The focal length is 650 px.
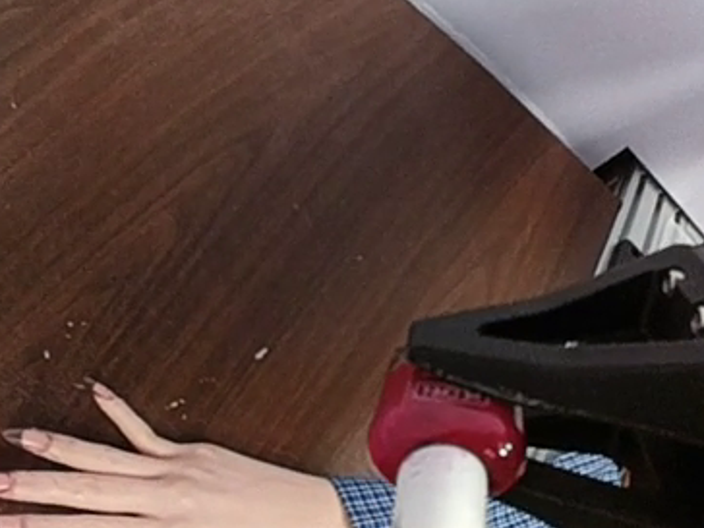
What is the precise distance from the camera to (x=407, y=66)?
54.3 centimetres

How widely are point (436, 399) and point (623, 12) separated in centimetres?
53.8

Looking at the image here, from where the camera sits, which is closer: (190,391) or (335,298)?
(190,391)

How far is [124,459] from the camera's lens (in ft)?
0.979

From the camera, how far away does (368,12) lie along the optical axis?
0.551m

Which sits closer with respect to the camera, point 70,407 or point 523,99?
point 70,407

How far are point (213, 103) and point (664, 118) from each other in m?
0.436

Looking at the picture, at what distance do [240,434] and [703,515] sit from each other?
27.8cm

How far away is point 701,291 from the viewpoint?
0.428 ft

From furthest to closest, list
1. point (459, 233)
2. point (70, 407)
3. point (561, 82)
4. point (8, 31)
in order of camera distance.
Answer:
point (561, 82) > point (459, 233) > point (8, 31) > point (70, 407)

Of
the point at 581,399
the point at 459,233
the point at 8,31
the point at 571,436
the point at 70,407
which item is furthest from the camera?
the point at 459,233

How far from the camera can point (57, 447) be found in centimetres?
27.9

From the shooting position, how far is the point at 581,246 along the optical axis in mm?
550

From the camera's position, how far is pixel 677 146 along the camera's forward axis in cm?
60.4

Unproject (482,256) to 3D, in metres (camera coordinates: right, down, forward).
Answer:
(0.099, -0.006, 0.490)

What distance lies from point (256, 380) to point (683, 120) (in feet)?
1.591

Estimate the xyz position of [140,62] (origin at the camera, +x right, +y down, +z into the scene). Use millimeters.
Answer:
(-149, -140, 426)

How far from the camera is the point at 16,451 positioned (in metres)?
0.298

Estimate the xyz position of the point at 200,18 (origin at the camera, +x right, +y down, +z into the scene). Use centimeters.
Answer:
(-11.8, -18.6, 46.5)

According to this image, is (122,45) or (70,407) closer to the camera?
(70,407)

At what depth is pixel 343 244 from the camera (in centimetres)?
43.9

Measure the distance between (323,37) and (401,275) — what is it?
0.694 feet

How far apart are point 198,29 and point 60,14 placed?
10.4cm
